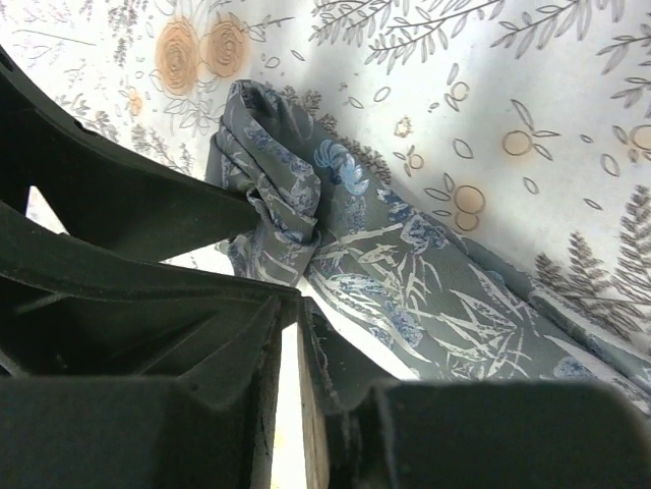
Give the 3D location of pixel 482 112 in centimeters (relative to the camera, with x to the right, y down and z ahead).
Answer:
(5.3, -4.5, 15.3)

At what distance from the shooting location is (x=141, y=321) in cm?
12.5

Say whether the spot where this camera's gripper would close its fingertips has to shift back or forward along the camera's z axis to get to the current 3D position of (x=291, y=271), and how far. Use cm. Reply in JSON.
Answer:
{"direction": "forward", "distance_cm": 3.6}

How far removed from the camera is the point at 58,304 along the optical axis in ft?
0.361

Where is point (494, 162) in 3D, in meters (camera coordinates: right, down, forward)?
(0.057, -0.028, 0.154)

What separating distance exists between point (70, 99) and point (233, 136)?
0.709 ft

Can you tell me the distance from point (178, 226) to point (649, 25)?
0.563 ft

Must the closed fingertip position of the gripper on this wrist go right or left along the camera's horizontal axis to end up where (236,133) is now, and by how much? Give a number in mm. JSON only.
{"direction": "left", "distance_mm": 26}

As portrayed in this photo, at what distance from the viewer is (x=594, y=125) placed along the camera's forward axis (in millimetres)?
136

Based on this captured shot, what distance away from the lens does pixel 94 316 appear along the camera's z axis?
117mm

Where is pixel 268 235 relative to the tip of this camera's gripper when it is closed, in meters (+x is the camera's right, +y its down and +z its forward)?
(-0.012, -0.024, 0.036)

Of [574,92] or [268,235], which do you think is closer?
[574,92]

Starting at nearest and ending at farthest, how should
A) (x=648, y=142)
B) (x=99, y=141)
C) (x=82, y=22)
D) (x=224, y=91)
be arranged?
1. (x=648, y=142)
2. (x=99, y=141)
3. (x=224, y=91)
4. (x=82, y=22)

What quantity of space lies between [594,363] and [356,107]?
12.2 centimetres

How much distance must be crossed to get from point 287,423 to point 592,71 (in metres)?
0.211

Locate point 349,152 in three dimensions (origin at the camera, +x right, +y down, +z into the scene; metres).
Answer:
(0.009, -0.037, 0.181)

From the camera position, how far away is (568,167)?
14.2 centimetres

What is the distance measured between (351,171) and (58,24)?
284 millimetres

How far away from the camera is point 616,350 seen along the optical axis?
13.9 centimetres

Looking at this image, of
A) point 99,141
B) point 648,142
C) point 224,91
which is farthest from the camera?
point 224,91

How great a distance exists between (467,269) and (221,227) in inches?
4.15

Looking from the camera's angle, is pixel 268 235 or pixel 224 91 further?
pixel 224 91

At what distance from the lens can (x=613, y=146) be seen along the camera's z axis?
0.134 m

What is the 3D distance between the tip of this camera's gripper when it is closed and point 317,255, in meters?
0.045

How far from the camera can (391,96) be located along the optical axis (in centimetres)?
17.1

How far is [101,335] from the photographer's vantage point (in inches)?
4.79

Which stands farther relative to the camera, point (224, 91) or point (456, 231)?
point (224, 91)
